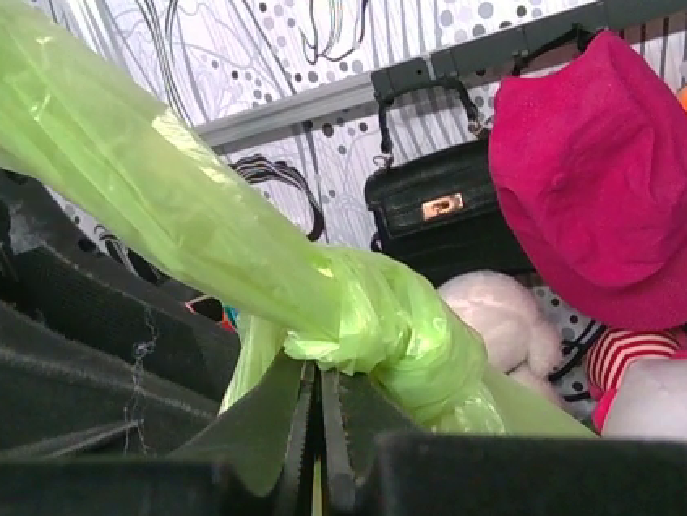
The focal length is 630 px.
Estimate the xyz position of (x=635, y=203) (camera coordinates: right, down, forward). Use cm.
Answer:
(23.3, -4.3, 51.0)

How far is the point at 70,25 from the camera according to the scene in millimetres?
803

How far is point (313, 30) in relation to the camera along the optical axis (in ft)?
2.326

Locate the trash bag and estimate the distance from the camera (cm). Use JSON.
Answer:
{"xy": [119, 176], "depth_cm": 10.8}

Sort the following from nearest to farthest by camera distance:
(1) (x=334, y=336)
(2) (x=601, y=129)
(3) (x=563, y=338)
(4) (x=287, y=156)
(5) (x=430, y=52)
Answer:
(1) (x=334, y=336), (2) (x=601, y=129), (5) (x=430, y=52), (3) (x=563, y=338), (4) (x=287, y=156)

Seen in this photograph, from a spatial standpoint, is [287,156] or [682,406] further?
[287,156]

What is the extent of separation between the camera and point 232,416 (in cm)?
9.3

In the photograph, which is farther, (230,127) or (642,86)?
(230,127)

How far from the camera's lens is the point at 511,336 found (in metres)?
0.610

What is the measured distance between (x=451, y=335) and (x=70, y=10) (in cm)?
83.7

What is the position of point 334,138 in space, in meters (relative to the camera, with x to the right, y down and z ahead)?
(-0.011, -0.142, 0.758)

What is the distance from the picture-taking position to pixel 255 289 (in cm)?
11.6

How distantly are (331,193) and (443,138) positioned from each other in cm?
16.8

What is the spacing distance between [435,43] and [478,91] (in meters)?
0.071

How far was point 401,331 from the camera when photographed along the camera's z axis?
12.4 cm

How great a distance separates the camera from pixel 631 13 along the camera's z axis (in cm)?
55.5

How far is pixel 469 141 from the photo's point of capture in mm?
648

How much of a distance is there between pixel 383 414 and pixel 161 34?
31.67 inches
